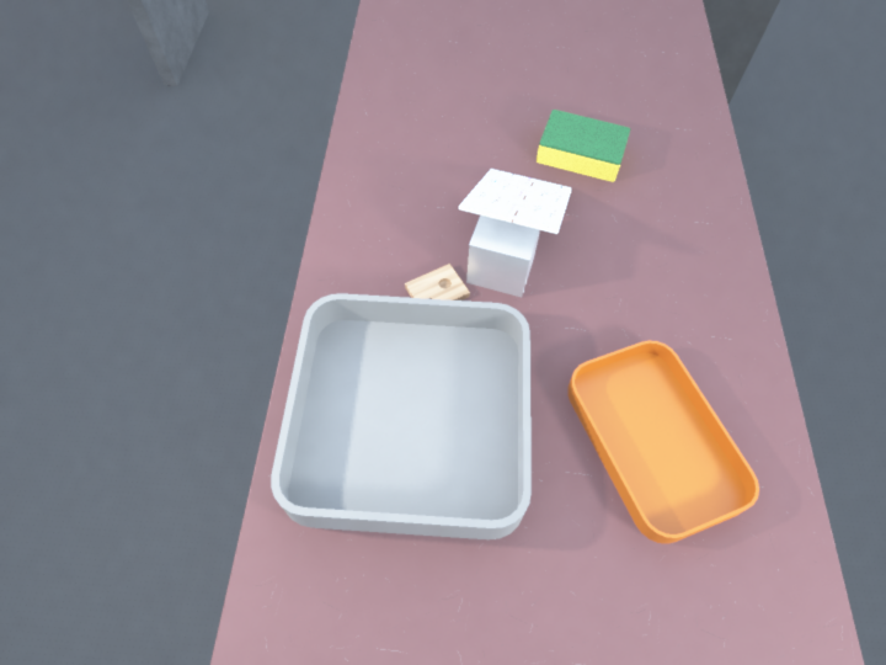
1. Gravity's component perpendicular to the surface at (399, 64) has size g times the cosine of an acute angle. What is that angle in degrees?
0°.
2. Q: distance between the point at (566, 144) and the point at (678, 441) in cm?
42 cm.
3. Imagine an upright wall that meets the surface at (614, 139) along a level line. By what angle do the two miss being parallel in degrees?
90°.
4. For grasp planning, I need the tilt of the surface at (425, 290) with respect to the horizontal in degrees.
0°.
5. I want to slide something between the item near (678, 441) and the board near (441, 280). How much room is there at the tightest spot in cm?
16 cm.
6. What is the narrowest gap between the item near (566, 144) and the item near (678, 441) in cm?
26 cm.
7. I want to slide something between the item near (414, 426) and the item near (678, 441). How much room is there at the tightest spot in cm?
5 cm.
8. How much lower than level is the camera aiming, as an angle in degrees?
60°.
